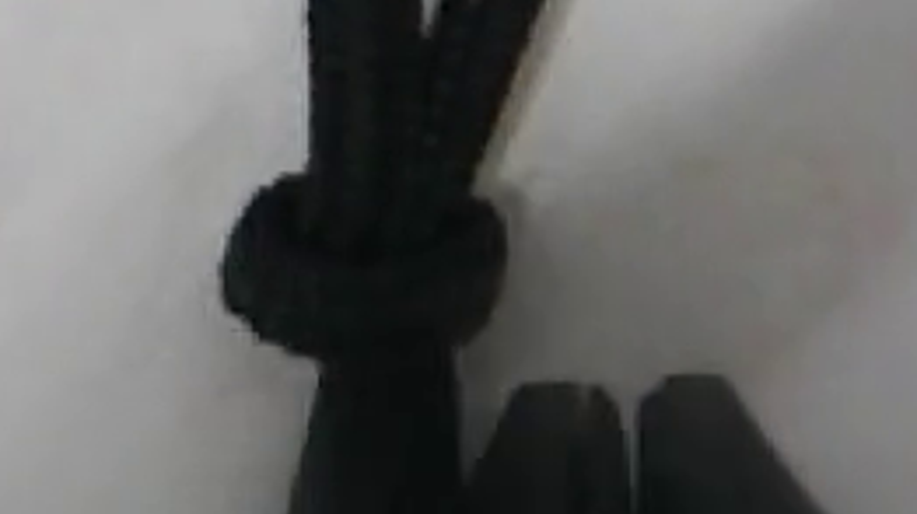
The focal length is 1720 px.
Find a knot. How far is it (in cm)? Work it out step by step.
Location: (316, 302)
Endpoints: (226, 257), (497, 293)
Apparent size = sqrt((497 - 226)^2 + (293 - 257)^2) = 273 px
Actual size ≈ 2.0 cm
Distance from the camera = focal length * actual size / apparent size = 1720 * 2.0 / 273 = 12.6 cm
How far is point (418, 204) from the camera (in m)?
0.123
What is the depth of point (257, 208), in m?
0.127
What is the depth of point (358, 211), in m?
0.122
